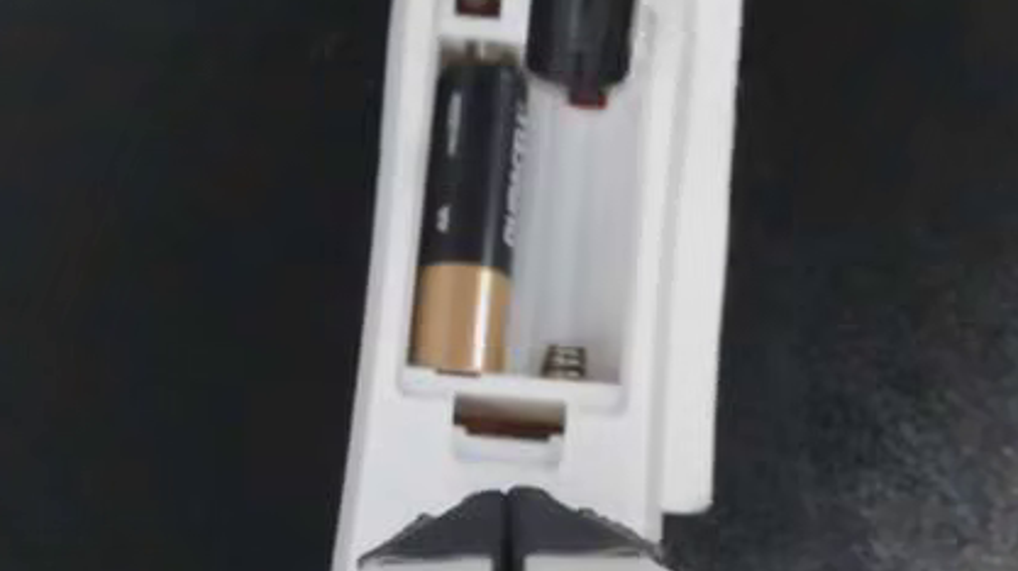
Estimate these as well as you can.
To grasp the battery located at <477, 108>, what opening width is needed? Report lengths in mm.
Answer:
Approximately 13 mm.
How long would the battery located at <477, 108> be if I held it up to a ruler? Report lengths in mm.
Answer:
Approximately 48 mm.
